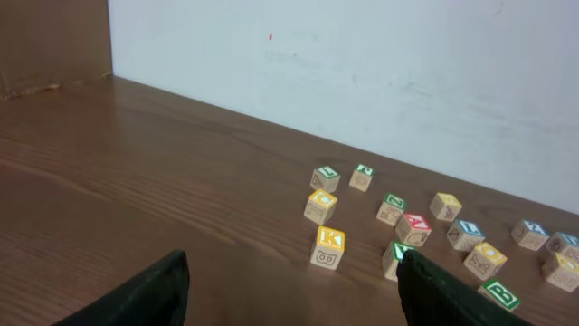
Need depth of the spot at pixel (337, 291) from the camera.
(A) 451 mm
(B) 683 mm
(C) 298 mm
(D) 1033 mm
(C)
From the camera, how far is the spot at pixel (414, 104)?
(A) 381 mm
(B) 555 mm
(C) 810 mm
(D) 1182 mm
(B)
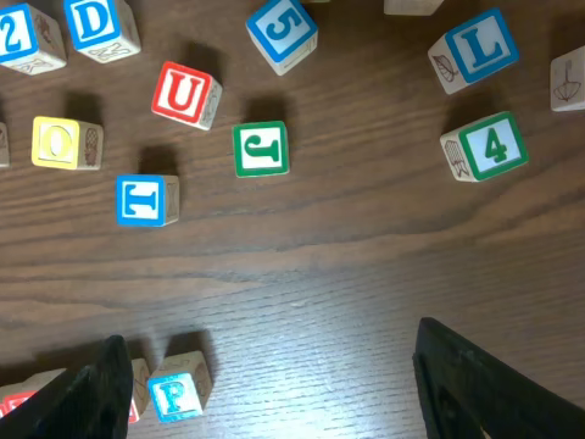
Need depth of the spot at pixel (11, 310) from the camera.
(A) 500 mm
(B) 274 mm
(B)
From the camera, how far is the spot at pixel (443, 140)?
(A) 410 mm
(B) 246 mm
(B)
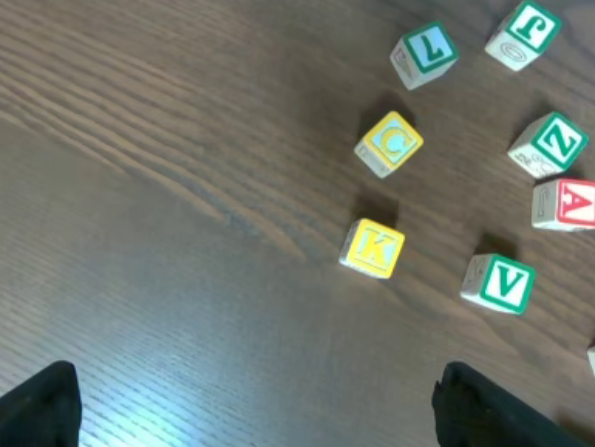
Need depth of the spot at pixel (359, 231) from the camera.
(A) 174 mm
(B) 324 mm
(B)
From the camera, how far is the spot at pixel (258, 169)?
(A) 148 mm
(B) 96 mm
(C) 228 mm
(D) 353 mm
(D)
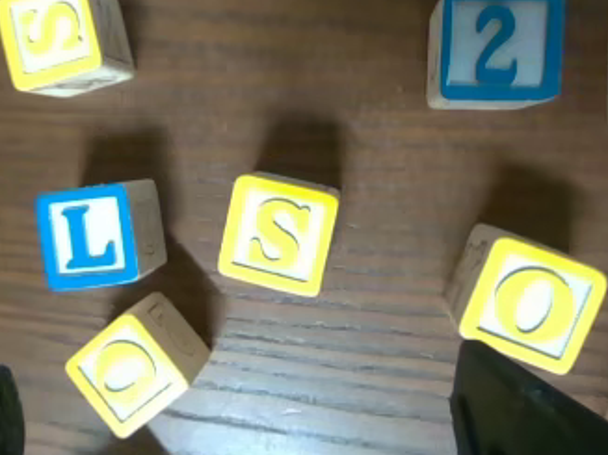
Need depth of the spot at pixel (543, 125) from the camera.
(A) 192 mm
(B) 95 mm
(A)
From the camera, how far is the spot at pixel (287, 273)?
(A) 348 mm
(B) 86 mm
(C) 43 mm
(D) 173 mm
(D)
